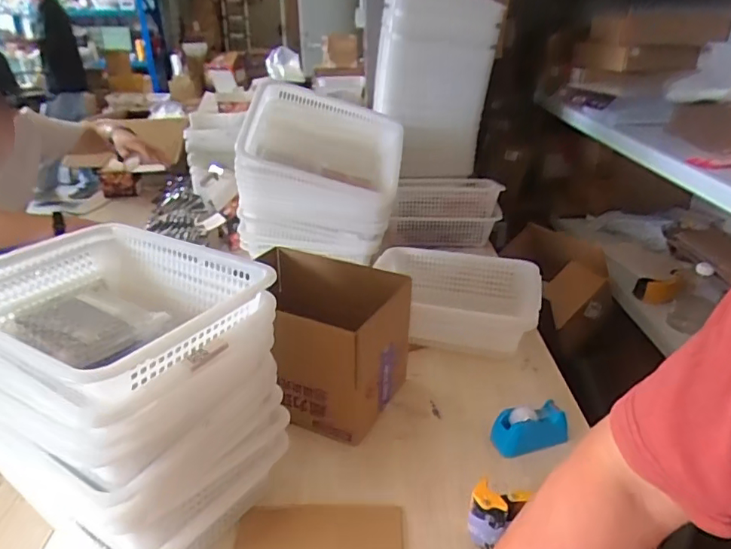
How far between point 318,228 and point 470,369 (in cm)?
48.8

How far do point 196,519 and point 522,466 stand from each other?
0.501 m

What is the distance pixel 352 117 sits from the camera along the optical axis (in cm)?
130.6

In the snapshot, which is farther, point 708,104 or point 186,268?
point 708,104

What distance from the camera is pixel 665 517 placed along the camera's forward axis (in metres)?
0.370

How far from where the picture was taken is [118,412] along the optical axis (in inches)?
18.95

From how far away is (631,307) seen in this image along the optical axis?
1.588m

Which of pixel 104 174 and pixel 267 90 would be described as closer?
pixel 267 90

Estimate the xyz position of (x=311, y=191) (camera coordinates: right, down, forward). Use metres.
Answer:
(-0.118, -0.180, 1.151)

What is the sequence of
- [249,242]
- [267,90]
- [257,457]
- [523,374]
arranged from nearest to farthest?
[257,457], [523,374], [267,90], [249,242]

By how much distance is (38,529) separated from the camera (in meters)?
0.621

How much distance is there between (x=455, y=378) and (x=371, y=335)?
0.315 metres

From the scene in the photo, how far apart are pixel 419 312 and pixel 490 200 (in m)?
0.663

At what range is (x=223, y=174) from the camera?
5.173 feet

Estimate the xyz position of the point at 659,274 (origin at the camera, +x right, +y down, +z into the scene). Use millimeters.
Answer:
(981, -1, 1761)

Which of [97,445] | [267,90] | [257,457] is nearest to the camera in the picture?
[97,445]

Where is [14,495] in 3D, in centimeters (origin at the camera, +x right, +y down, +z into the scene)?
(-43.5, 27.3, 65.3)

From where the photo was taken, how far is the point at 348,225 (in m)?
1.226

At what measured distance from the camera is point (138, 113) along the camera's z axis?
2.649m

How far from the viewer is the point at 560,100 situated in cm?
211.0

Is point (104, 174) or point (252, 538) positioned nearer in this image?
point (252, 538)

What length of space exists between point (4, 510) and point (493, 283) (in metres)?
0.980

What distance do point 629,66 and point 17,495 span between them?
222.5 cm
